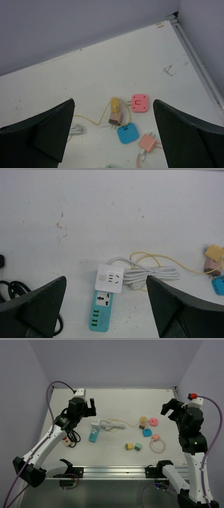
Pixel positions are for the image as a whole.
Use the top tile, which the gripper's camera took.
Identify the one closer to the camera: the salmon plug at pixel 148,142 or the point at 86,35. salmon plug at pixel 148,142
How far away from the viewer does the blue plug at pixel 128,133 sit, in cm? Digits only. 45.6
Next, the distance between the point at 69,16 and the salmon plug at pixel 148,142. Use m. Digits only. 0.580
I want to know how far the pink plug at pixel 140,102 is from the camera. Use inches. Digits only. 19.2
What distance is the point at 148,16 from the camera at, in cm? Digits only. 64.8
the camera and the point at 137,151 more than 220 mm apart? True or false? true
